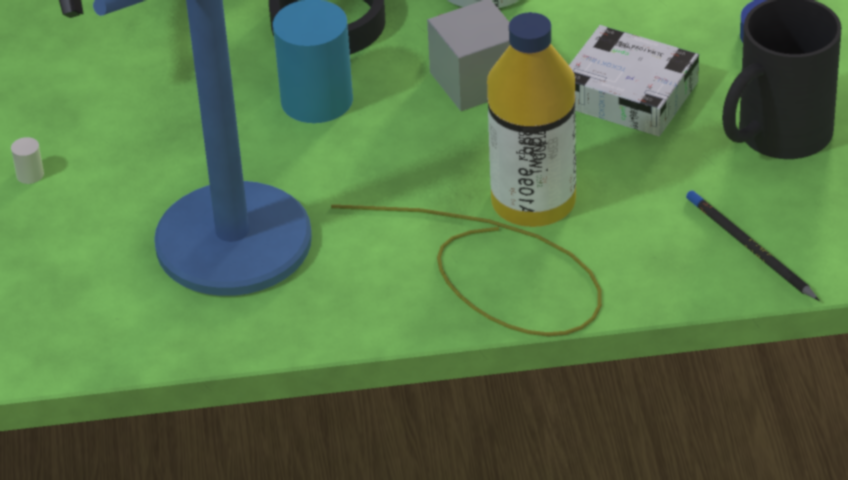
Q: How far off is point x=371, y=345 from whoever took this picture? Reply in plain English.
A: Point x=371, y=345 sits about 1.94 meters away.
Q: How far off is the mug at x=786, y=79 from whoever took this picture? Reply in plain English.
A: The mug at x=786, y=79 sits about 2.02 meters away.
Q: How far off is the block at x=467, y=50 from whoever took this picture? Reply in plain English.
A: The block at x=467, y=50 sits about 2.10 meters away.
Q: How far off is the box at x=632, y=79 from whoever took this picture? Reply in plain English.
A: The box at x=632, y=79 sits about 2.10 meters away.
